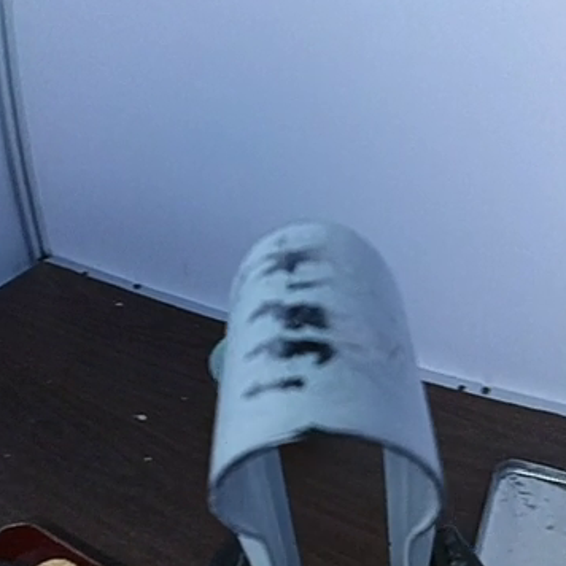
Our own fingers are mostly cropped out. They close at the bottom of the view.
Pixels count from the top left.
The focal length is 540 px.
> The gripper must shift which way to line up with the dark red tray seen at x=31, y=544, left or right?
left
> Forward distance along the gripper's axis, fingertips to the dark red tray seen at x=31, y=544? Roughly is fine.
16 cm
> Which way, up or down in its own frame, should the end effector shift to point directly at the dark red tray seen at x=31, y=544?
down
